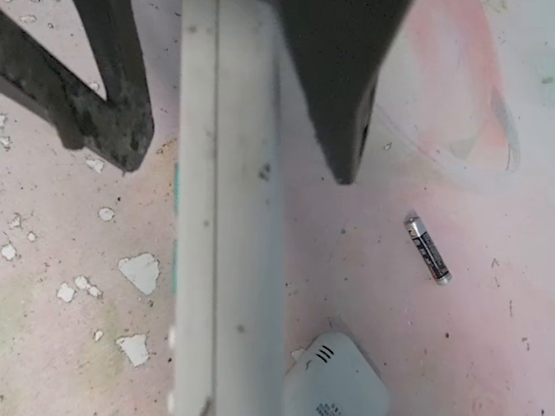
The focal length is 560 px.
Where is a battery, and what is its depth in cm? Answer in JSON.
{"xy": [411, 222], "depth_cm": 34.5}
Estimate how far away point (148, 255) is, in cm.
28.1
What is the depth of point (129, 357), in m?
0.271
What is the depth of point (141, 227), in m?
0.281
